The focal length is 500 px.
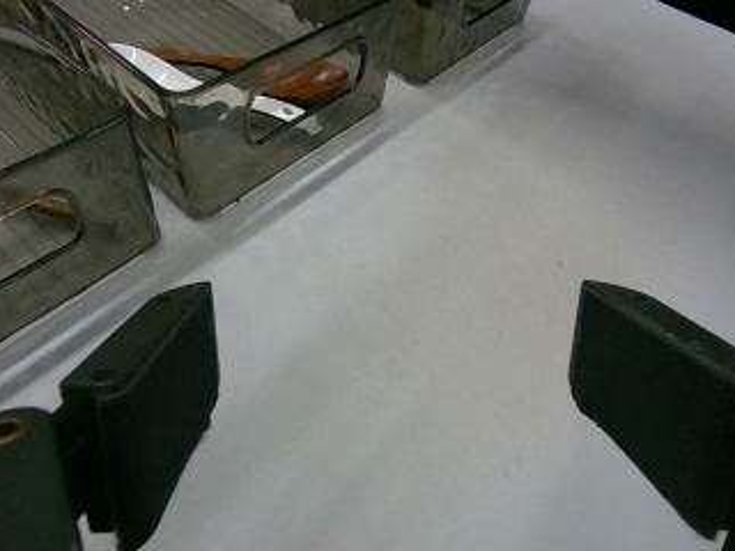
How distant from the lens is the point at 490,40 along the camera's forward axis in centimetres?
38.8

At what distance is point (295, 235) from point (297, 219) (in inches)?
0.42

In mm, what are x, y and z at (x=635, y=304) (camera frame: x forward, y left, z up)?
(86, -46, -5)

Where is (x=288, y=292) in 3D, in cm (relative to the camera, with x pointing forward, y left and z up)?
(23.7, 3.8, -0.8)

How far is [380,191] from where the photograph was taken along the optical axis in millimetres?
283

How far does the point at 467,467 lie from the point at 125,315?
16.1cm

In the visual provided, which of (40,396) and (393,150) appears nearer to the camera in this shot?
(40,396)

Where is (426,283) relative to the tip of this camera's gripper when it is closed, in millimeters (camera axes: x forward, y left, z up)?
(138, -22, 4)

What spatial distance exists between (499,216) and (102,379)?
0.250 meters

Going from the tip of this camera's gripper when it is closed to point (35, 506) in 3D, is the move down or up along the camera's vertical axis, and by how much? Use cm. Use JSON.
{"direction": "down", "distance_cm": 1.6}

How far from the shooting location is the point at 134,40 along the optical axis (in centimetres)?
32.7

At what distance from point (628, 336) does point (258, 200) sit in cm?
21.5

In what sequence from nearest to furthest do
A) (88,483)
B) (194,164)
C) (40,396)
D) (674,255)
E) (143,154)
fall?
(88,483)
(40,396)
(194,164)
(143,154)
(674,255)

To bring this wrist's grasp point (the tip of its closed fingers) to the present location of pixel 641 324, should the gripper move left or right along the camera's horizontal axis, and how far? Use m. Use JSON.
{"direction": "right", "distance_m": 0.037}

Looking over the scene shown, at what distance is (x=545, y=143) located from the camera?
1.078 ft

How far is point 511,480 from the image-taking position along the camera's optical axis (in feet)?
0.665

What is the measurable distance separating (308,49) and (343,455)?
18.0 cm

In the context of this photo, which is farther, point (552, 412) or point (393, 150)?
point (393, 150)

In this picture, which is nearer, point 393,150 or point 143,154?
point 143,154

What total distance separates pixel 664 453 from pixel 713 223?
0.289 meters

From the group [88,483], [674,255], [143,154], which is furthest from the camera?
[674,255]

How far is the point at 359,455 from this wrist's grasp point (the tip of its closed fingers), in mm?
108

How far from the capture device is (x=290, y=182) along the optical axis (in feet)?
0.908

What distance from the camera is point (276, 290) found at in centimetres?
23.7

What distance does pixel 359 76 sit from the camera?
0.917 ft

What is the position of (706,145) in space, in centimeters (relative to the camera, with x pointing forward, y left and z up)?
(35.3, -23.8, 9.1)

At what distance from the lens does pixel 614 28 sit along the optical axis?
43.2cm
